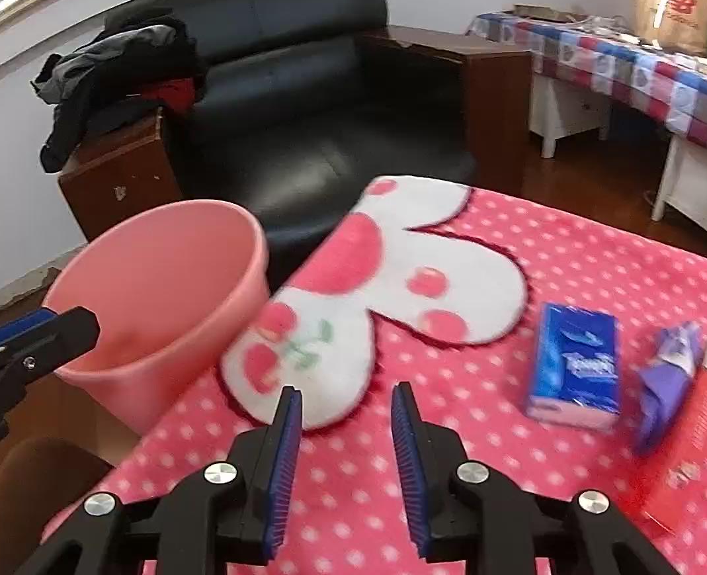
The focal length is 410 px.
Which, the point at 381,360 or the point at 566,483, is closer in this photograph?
the point at 566,483

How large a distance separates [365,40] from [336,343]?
95.9 centimetres

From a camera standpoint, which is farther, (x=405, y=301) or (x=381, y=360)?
(x=405, y=301)

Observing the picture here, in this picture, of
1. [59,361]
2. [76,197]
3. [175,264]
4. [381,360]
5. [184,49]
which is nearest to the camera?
[59,361]

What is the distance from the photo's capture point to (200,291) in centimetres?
44.0

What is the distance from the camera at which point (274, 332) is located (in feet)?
0.902

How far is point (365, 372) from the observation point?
0.253 metres

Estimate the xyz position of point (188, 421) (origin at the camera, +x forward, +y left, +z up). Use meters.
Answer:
(0.227, 0.101, -0.082)

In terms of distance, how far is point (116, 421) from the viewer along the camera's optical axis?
0.792 m

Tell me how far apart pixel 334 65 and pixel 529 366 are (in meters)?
0.993

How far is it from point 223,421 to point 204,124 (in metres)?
0.896

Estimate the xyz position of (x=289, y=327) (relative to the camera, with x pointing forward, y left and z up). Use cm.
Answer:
(28.0, 4.4, -2.8)

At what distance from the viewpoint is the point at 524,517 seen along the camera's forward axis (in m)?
0.063

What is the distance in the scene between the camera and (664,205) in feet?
3.421

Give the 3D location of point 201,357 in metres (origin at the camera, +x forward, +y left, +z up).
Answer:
(0.257, 0.102, -0.047)

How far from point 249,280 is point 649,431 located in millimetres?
276

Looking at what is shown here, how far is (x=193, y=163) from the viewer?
89.8cm

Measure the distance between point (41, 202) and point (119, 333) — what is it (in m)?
1.132

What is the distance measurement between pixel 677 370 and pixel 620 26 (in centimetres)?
176.9

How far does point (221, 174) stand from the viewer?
831mm

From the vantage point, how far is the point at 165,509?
64 millimetres

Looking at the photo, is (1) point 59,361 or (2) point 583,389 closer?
(1) point 59,361

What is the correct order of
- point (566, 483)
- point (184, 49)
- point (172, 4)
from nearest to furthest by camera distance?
point (566, 483) < point (184, 49) < point (172, 4)
